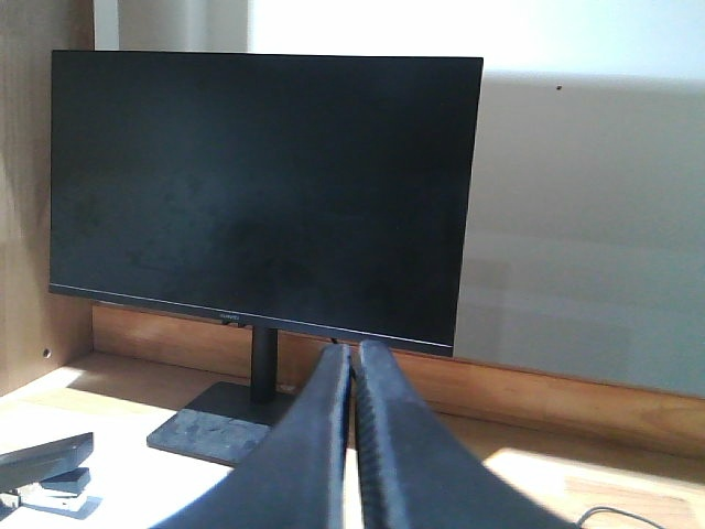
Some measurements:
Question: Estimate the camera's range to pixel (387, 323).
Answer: 609 millimeters

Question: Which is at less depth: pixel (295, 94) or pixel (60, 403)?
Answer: pixel (295, 94)

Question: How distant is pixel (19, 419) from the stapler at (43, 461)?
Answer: 250 millimeters

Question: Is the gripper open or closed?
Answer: Closed, or nearly so

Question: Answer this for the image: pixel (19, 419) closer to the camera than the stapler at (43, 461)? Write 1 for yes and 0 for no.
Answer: 0

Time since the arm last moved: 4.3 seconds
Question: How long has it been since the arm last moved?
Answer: 4.3 seconds

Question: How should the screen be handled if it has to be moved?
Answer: Hold its stand or frame, without pressing the panel

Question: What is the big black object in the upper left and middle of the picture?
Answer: A computer monitor

